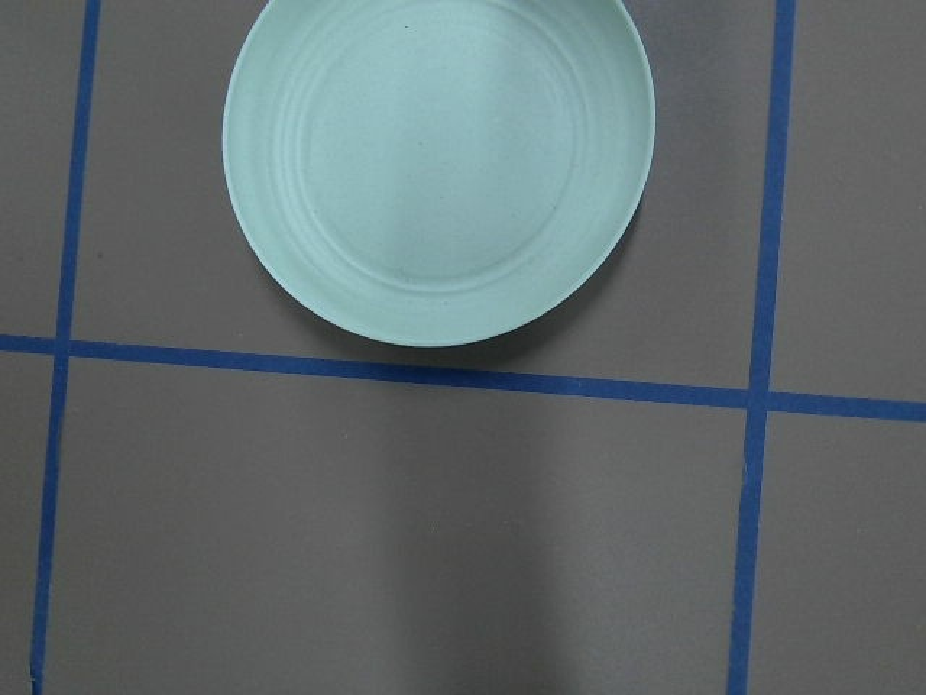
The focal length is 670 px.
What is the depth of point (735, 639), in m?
0.354
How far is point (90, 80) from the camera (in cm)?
41.0
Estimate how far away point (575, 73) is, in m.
0.359
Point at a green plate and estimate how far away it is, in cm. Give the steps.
Pixel: (439, 158)
Edges: (226, 173), (647, 173)
Size in pixels = 647 - 226 = 421 px
Physical size ≈ 22.4 cm
Distance from the camera = focal length × physical size / size in pixels = 670 × 22.4 / 421 = 35.6 cm
